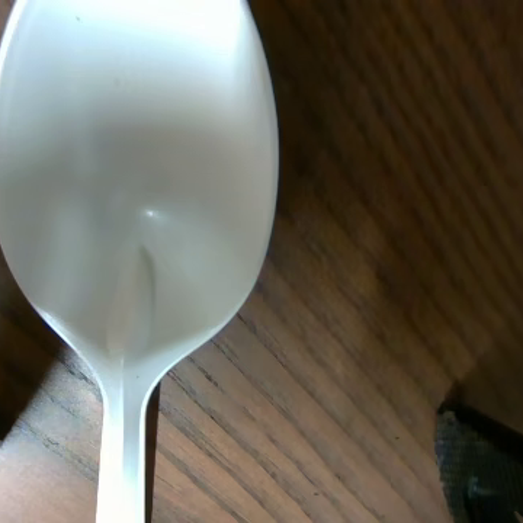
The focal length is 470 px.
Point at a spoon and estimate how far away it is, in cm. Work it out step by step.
Location: (132, 153)
Edges: (7, 261), (262, 261)
Size in the image = 262 - 7 = 255 px
Actual size: about 3.8 cm
Distance from the camera = focal length * actual size / size in the image = 470 * 3.8 / 255 = 7.0 cm
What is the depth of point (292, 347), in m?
0.088
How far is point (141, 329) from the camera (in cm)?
7.8
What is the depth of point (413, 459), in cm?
10.1
